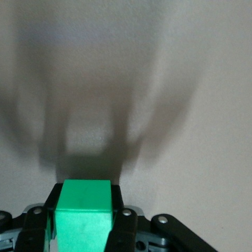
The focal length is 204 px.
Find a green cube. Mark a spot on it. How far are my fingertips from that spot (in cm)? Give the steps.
Where the fingertips would meet: pixel (87, 205), depth ~ 16.4 cm
Green cube: pixel (85, 215), depth ~ 11.3 cm
Forward = object depth - fingertip depth = 11.3 - 16.4 = -5.1 cm
Right of the fingertips ~ 0.2 cm
Down from the fingertips ~ -1.4 cm
Straight-line distance = sqrt(forward**2 + right**2 + down**2) = sqrt((-5.1)**2 + 0.2**2 + (-1.4)**2) = 5.3 cm
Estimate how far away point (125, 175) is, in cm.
15.8
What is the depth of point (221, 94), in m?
0.130
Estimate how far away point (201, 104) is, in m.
0.134
